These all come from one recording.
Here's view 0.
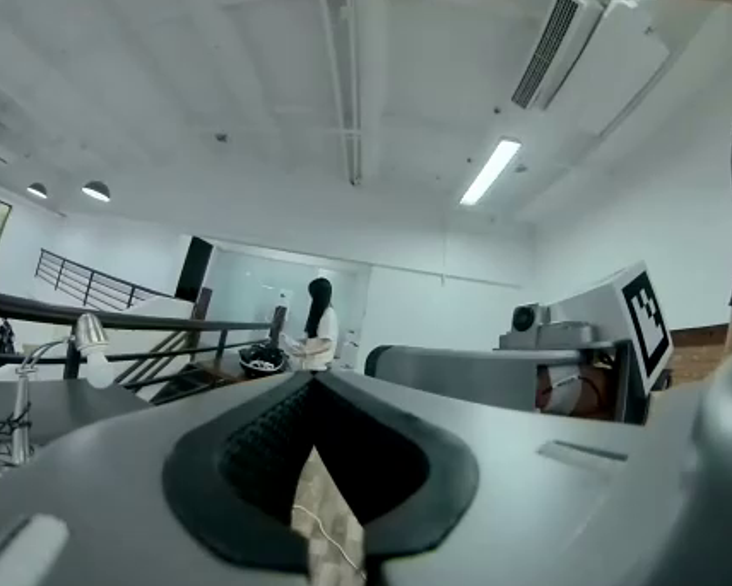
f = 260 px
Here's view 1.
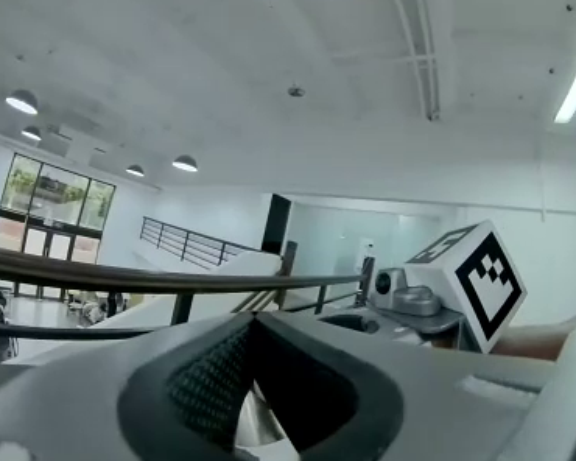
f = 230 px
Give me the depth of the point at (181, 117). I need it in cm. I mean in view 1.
449
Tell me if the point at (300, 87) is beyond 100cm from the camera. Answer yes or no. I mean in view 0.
Yes.
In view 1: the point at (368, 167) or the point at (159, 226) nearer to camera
point at (368, 167)
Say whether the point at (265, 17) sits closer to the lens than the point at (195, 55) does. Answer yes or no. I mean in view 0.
Yes.
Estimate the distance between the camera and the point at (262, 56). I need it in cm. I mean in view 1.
270
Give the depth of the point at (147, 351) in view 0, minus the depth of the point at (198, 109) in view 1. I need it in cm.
-161
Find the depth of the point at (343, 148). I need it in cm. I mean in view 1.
381
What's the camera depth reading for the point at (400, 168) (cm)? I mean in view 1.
332
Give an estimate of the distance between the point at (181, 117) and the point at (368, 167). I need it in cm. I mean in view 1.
404
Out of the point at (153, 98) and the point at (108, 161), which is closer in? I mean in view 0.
point at (153, 98)
